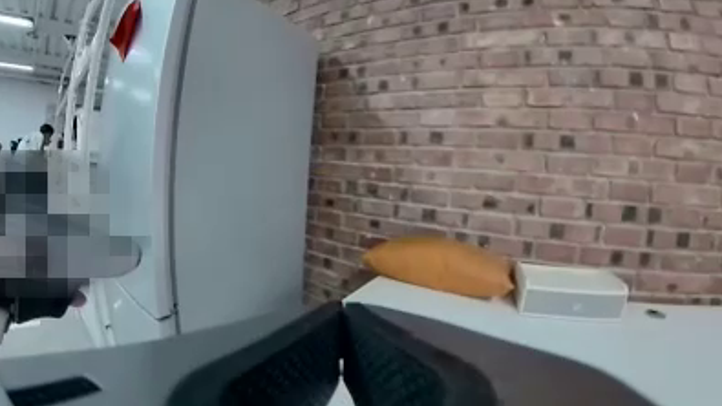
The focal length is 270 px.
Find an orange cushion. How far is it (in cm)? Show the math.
Pixel: (439, 264)
Endpoints: (434, 287), (447, 237)
Span in the image = sqrt((447 - 434)**2 + (287 - 237)**2) = 52 px
Real span ~ 12.7 cm
Depth = focal length * real span / span in the image = 270 * 12.7 / 52 = 65.9 cm
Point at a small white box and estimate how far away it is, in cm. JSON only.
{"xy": [545, 289], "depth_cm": 49.5}
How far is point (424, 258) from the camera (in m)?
0.650
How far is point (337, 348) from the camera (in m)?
0.099
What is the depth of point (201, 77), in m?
0.571
